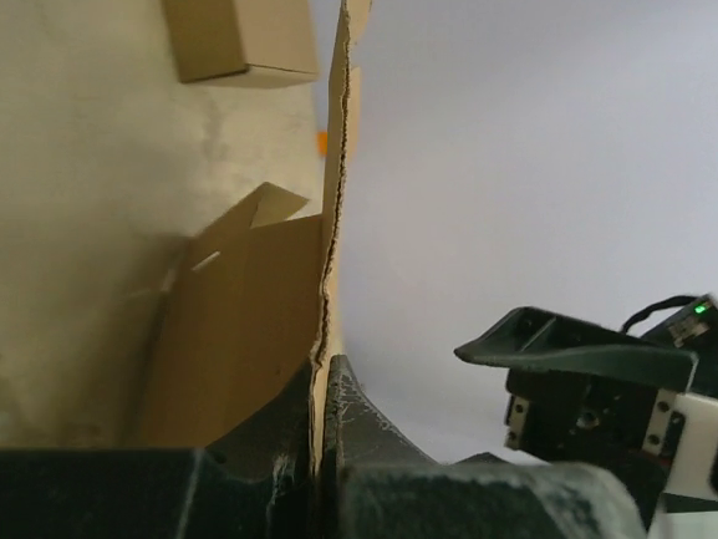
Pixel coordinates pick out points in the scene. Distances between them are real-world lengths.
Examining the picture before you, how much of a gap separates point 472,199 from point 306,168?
24.8cm

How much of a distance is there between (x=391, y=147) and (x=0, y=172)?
55.9cm

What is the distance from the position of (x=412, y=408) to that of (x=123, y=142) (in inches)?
25.03

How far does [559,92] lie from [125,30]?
549 mm

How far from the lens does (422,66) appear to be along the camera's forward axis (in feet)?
2.287

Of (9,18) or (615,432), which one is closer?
(9,18)

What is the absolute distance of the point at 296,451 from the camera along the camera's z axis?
77 mm

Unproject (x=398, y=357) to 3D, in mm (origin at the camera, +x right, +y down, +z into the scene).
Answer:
(66, 146, 798)

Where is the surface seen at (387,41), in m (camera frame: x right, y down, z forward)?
(0.041, -0.326, 0.702)

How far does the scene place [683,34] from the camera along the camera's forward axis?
0.614 meters

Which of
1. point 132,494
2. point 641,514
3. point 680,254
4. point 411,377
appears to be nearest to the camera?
point 132,494

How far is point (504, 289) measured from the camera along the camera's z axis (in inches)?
28.83

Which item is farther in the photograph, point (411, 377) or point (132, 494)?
point (411, 377)

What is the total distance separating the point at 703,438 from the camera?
0.262 metres

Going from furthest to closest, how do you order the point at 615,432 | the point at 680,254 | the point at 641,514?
the point at 680,254 → the point at 615,432 → the point at 641,514

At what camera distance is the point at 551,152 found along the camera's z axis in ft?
2.227

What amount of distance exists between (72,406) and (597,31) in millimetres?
714

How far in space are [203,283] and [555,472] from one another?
0.980 ft

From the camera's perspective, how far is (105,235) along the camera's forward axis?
29.8 cm

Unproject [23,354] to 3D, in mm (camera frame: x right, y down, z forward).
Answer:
(-170, 43, 239)

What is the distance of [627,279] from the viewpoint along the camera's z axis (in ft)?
2.249

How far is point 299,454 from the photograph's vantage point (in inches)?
2.97

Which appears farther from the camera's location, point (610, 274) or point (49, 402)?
point (610, 274)
